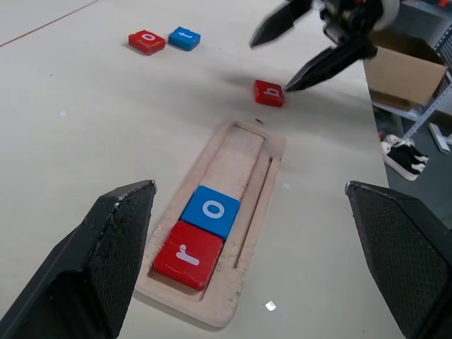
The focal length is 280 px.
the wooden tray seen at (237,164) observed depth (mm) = 219
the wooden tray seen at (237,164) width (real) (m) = 0.06
